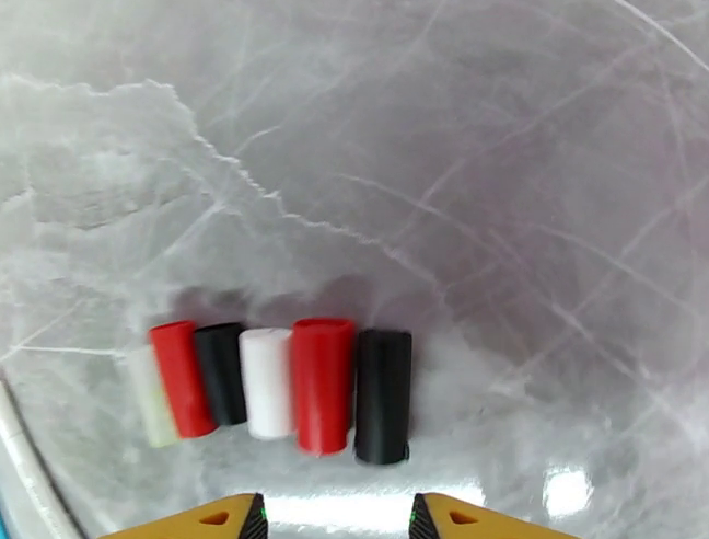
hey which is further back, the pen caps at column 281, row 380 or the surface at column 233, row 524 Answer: pen caps at column 281, row 380
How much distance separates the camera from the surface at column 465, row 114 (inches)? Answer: 4.8
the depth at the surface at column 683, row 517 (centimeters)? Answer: 10.8
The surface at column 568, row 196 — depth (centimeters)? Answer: 11.7
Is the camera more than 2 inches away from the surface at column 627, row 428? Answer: Yep.
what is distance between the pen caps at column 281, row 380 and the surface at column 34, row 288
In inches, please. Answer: 5.5
